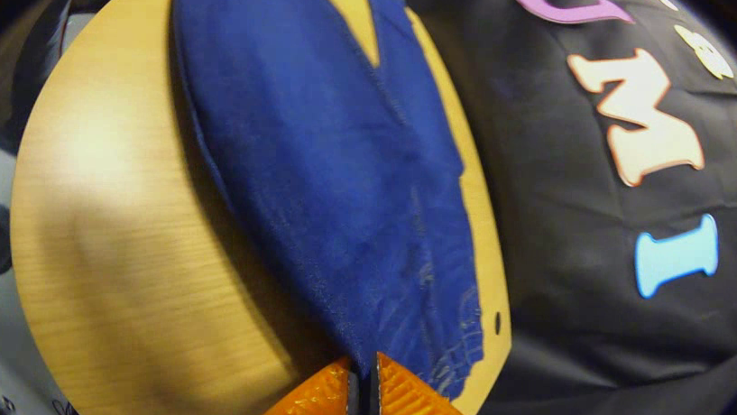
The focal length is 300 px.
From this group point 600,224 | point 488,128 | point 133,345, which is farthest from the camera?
point 488,128

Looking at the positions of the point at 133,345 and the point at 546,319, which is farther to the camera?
the point at 546,319

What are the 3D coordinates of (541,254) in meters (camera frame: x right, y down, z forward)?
(0.410, 0.116, 0.584)

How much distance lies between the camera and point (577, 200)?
20.60 inches

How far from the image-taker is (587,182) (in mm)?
506

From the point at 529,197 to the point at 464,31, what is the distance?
544 millimetres

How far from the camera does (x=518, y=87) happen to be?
58.8 cm

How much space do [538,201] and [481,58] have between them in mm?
450

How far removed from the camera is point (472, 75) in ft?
2.16

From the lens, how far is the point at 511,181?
62.1cm

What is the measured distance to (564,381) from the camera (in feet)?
1.78

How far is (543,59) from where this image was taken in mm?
529

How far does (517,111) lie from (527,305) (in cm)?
54.8

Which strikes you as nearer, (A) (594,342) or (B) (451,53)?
(A) (594,342)

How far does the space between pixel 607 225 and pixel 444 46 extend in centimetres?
66.7

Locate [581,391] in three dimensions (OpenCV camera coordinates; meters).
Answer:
(0.643, 0.587, 0.499)

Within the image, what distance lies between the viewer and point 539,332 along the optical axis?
0.60 meters

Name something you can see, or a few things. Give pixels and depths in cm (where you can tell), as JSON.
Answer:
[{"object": "black cloth", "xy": [579, 174], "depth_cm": 51.6}, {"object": "jeans", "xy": [327, 174]}, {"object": "table", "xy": [119, 282]}]
